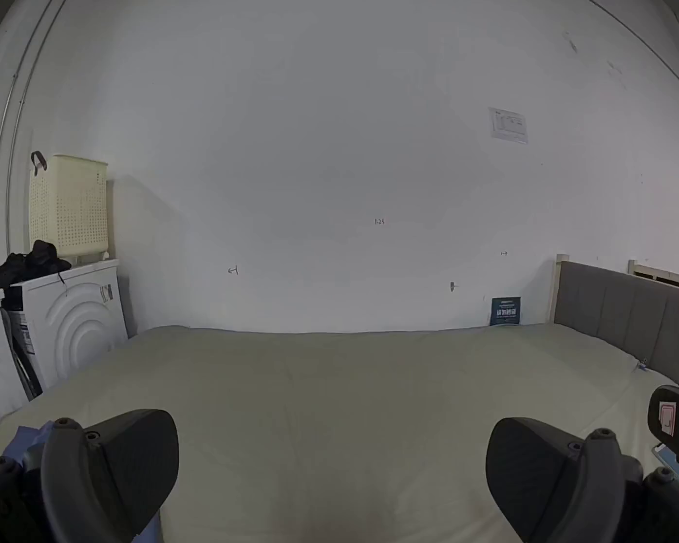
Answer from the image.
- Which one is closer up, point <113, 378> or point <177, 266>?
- Point <113, 378>.
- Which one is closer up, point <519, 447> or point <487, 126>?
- Point <519, 447>.
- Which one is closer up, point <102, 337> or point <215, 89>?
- Point <102, 337>.
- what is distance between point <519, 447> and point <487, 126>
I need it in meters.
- 1.398 m.
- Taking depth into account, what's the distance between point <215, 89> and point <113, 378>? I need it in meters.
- 1.260 m.
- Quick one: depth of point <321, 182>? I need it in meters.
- 1.105 m.
